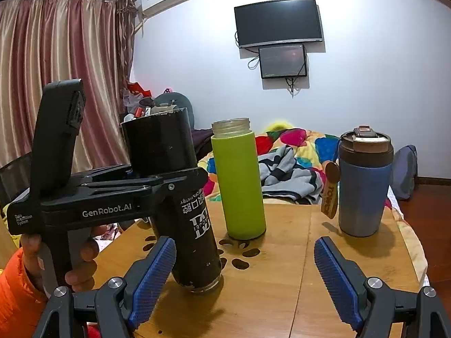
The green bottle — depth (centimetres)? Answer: 29.2
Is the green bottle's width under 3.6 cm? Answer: No
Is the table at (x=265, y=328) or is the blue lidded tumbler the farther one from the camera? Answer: blue lidded tumbler
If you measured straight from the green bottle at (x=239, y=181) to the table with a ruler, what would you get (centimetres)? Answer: 19.1
